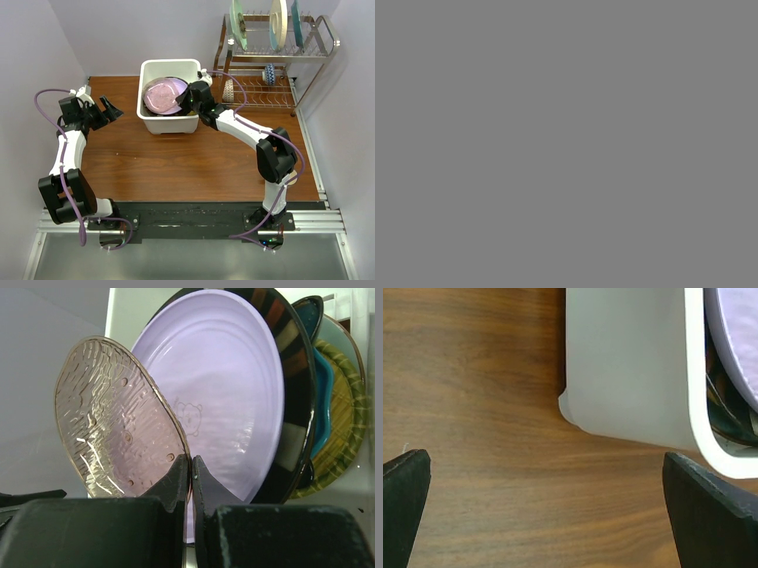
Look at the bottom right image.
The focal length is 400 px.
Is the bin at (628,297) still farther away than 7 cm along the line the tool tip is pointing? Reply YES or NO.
YES
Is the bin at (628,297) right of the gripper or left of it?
My answer: right.
